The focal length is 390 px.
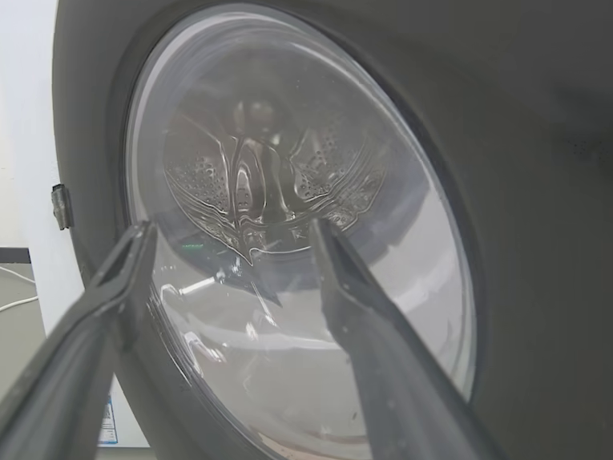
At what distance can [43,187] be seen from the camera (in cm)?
39.5

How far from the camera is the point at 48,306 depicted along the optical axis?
46.6 cm

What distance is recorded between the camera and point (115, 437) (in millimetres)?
586

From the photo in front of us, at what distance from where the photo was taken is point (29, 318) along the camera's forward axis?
859 mm

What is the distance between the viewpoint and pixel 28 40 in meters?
0.331

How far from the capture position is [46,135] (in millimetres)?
370

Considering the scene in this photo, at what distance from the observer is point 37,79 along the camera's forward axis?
347mm
